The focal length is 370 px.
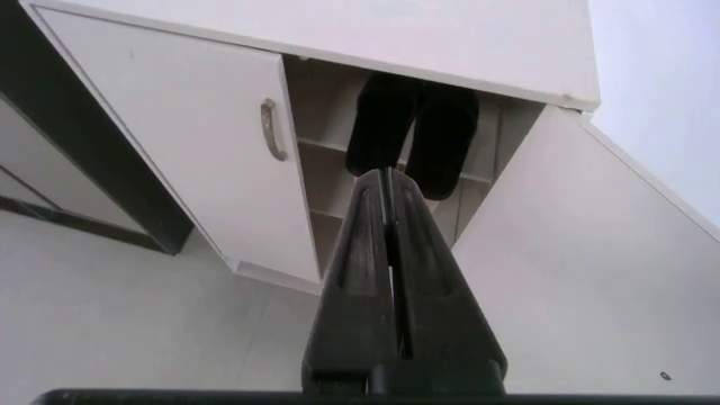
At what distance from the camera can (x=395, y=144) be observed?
0.549 m

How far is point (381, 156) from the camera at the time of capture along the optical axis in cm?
54.1

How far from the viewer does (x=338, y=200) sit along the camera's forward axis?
74.4 cm

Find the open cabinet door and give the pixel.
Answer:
(585, 259)
